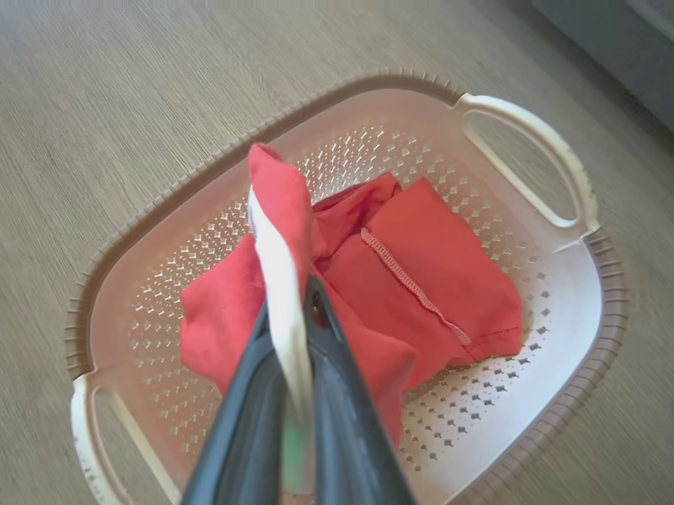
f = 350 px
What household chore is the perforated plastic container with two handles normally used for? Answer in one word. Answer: Laundry
How far off is the wood-grain floor at (1, 141) from the basket at (562, 294)? Use cm. Leave out the unit. Answer: 57.2
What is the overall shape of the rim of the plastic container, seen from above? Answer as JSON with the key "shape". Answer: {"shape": "rounded rectangle"}
depth from camera for the wood-grain floor at (1, 141)
Use cm. Leave out the unit. Answer: 35.6
How far into the scene is the spot at (608, 207), counting from the camera? Use cm. Leave out the unit. Answer: 38.6
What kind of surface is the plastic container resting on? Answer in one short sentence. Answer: It is resting on a floor with a wood-grain look.
